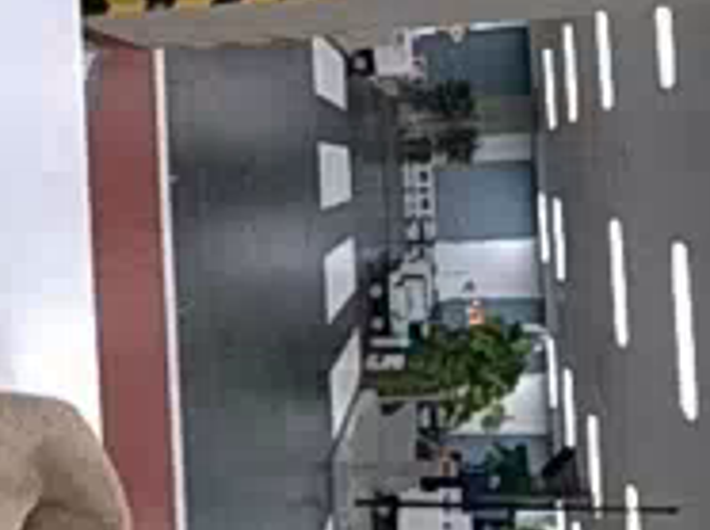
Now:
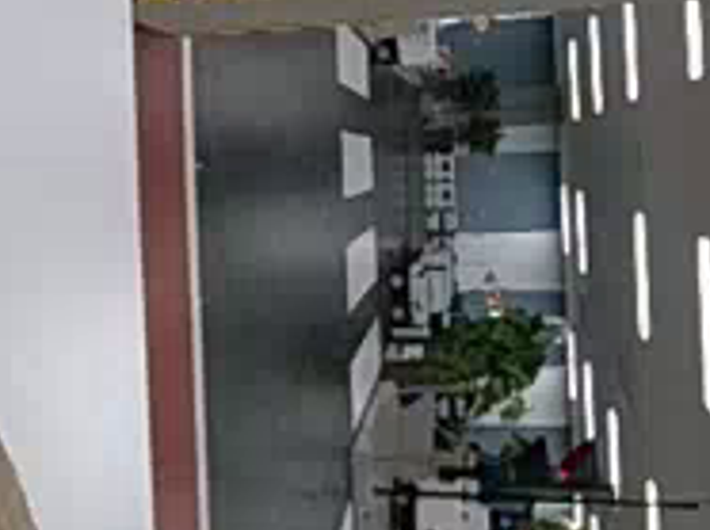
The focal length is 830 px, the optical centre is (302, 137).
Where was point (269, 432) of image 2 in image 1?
[247, 445]
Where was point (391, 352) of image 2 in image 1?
[370, 362]
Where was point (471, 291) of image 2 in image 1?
[450, 300]
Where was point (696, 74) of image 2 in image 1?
[668, 82]
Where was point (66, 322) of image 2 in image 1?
[10, 337]
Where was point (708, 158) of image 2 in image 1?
[681, 164]
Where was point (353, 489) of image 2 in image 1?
[334, 500]
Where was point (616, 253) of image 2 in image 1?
[593, 260]
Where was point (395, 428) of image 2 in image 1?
[376, 438]
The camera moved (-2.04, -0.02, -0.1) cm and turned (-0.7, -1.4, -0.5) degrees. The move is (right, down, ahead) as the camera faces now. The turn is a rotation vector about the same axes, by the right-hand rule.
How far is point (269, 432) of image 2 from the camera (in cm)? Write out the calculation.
Match in image 1: (247, 445)
Lens distortion: small
Without the rotation = (247, 445) rotated by (0.7, 1.4, 0.5) degrees = (265, 433)
Disparity in x = 265 - 269 = -4 px, too small to triangulate
Estimated depth ≈ 406.6 cm
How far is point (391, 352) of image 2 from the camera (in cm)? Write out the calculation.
Match in image 1: (370, 362)
Lens distortion: small
Without the rotation = (370, 362) rotated by (0.7, 1.4, 0.5) degrees = (388, 352)
Disparity in x = 388 - 391 = -3 px, too small to triangulate
Estimated depth ≈ 872.4 cm
